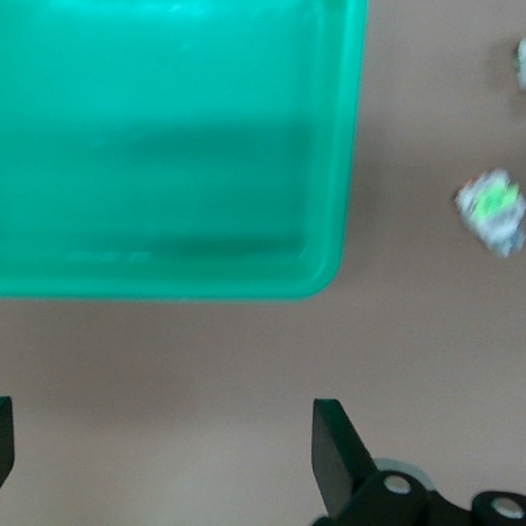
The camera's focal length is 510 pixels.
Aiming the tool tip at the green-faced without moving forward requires 25.4 centimetres right and 4.7 centimetres up.
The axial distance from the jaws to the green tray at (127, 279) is 27.6 centimetres.
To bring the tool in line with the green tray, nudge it left.
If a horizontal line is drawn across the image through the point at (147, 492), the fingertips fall above it.
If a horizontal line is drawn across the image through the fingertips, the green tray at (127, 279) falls above it.
